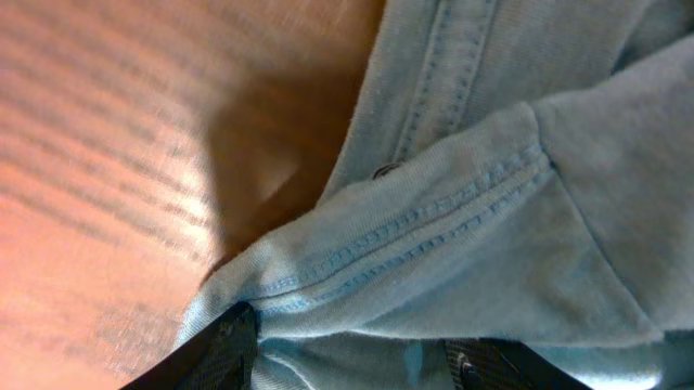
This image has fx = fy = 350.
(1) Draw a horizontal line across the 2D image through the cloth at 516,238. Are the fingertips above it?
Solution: No
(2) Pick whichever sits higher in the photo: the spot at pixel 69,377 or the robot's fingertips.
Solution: The robot's fingertips
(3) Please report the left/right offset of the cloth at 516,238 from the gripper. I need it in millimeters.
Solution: Right 38 millimeters
